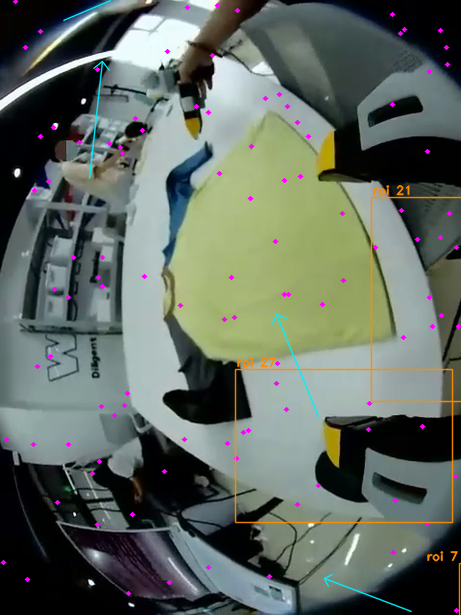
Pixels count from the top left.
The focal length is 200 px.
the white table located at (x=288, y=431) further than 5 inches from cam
yes
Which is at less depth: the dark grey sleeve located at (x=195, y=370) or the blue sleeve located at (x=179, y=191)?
the dark grey sleeve
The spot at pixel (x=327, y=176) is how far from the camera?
3.3 inches
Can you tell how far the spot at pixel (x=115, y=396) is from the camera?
82.6 inches
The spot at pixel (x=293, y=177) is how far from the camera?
8.3 inches
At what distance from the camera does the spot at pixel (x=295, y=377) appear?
8.3 inches
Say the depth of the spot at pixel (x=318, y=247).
7.5 inches
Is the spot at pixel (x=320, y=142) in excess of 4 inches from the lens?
yes
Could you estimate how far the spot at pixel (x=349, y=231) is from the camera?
6.4 inches
